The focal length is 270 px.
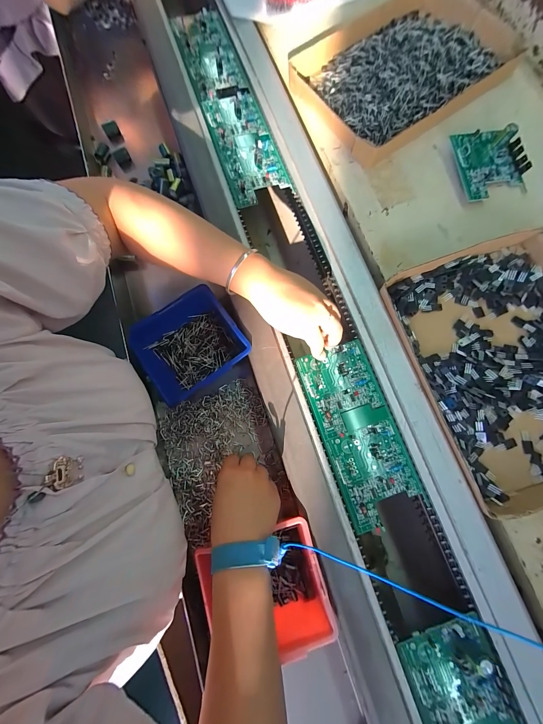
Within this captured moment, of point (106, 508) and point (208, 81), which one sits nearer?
point (106, 508)

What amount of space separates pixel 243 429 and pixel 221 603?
0.187m

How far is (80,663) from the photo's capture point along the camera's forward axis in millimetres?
170

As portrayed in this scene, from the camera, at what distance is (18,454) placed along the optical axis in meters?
0.173

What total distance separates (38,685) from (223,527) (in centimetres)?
14.3

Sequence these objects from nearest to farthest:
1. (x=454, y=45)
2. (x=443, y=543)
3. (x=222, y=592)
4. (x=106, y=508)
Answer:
(x=106, y=508) < (x=222, y=592) < (x=443, y=543) < (x=454, y=45)

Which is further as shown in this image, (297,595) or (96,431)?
(297,595)

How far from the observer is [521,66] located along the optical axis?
43.9 centimetres

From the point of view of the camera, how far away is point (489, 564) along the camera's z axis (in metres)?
0.292

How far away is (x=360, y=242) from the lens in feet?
1.371

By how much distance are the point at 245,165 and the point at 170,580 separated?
556 millimetres

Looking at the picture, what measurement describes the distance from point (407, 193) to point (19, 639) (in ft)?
2.000

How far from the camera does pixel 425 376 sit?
342 mm

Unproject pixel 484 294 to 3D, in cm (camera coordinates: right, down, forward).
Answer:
(29.4, -9.3, 37.0)

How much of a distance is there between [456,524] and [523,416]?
16.3cm

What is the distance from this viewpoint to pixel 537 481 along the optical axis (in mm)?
326

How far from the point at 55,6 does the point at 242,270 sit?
69.9 cm

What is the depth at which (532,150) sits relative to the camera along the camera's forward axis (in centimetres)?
40.4

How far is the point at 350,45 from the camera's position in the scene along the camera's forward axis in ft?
1.568

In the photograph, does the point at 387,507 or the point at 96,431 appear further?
the point at 387,507

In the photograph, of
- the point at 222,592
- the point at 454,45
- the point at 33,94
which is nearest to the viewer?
the point at 222,592

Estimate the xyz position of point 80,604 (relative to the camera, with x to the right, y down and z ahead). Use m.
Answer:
(-0.128, 0.163, 0.180)

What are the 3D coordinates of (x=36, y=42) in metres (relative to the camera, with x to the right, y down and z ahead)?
(-0.567, -0.771, 0.648)
